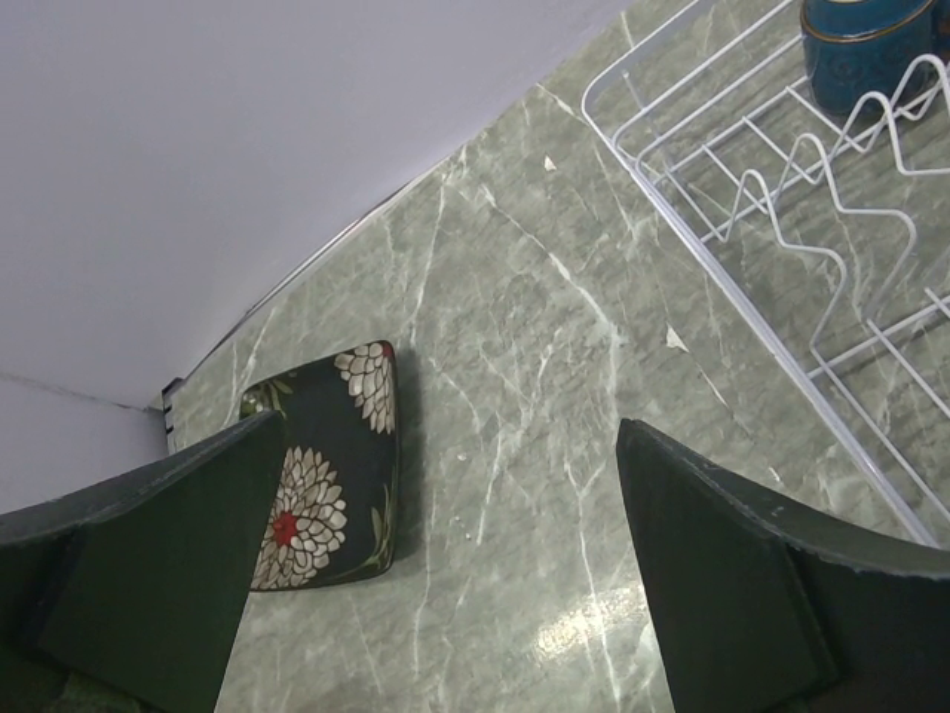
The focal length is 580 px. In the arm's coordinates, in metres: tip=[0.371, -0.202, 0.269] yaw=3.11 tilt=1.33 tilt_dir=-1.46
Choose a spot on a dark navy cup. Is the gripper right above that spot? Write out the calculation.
Dark navy cup: at (863, 43)
Where the gripper would land: (671, 536)
Error right in the picture ≈ 0.147 m
Error up in the picture ≈ 0.229 m
Picture right, in the arm's axes = (cos(yaw), sin(yaw)) = (cos(3.11), sin(3.11)) = (-1.000, 0.032)
Picture up, in the arm's axes = (-sin(yaw), cos(yaw)) = (-0.032, -1.000)
Move = error right × picture right + error up × picture up = 0.147 × (-1.000, 0.032) + 0.229 × (-0.032, -1.000) = (-0.154, -0.224) m
Goal = tip + move = (0.371, -0.202) + (-0.154, -0.224) = (0.217, -0.426) m
Distance to move = √((-0.154)² + (-0.224)²) = 0.272 m
Lined up (within 0.02 m)? 0.272 ≥ 0.02, so no
